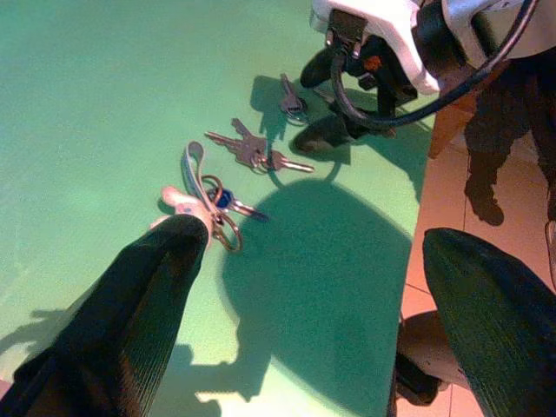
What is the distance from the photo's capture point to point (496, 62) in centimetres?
15.8

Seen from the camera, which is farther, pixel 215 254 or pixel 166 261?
pixel 215 254

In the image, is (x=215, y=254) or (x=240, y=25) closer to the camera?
(x=215, y=254)

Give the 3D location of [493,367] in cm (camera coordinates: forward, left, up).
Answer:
(7.0, -4.2, -3.1)

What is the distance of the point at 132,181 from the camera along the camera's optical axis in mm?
240

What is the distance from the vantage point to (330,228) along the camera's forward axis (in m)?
0.26

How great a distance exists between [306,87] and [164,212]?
0.17 m

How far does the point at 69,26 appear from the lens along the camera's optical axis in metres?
0.30

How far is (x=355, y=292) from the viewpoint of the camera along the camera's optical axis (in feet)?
0.79

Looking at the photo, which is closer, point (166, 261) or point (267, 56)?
point (166, 261)

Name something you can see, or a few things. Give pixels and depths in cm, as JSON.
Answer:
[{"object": "pale fob", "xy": [204, 195], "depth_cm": 23.5}]

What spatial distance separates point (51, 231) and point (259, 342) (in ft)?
0.47

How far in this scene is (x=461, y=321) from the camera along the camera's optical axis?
0.267ft

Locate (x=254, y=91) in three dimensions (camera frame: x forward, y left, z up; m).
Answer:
(0.313, 0.025, 0.106)

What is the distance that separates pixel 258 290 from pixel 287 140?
0.426 ft

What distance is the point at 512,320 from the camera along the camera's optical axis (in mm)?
65

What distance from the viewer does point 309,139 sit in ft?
0.91

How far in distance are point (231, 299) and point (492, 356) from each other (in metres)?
0.17
